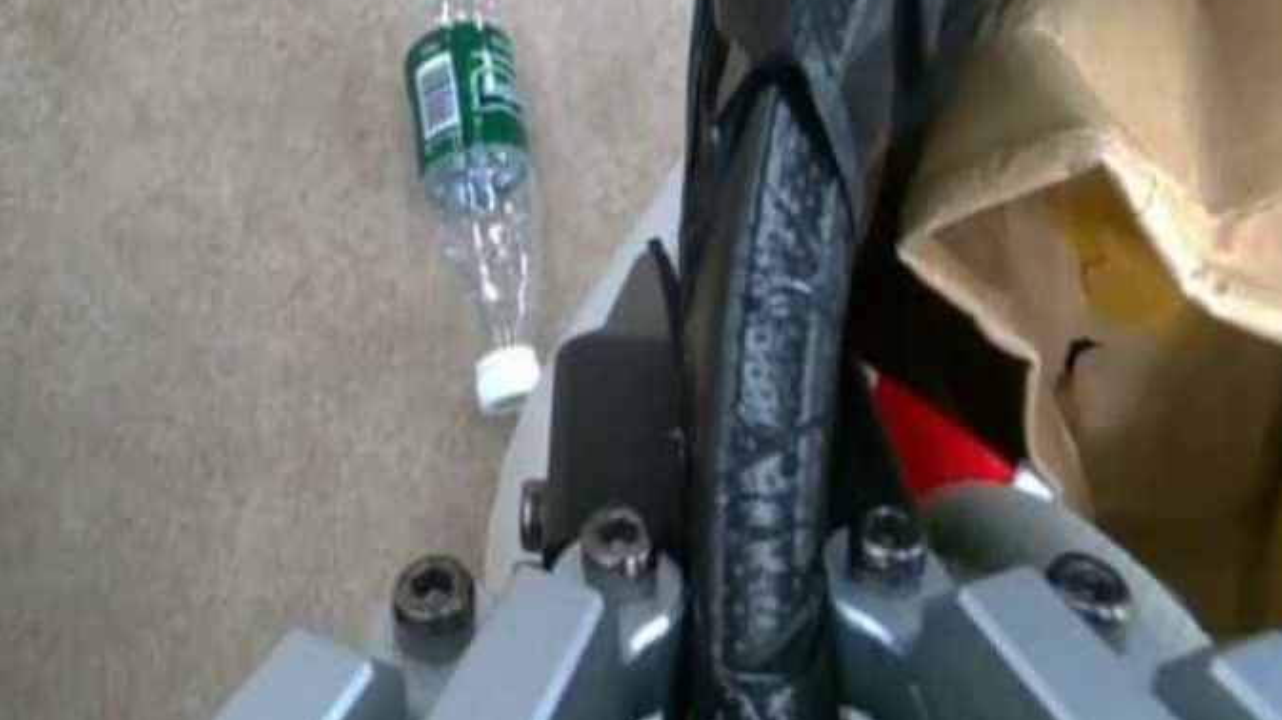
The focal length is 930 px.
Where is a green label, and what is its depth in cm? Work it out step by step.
Position in the image: (458, 69)
Endpoints: (410, 102), (517, 85)
Apparent size = √((517 − 410)² + (102 − 85)²) = 108 px
Real size ≈ 5.6 cm
Depth = focal length × real size ÷ apparent size = 930 × 5.6 ÷ 108 = 48.2 cm
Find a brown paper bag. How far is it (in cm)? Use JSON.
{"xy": [1195, 193], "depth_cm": 12.5}
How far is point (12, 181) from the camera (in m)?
0.423
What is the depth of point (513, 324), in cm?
47.4
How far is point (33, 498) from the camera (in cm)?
38.8
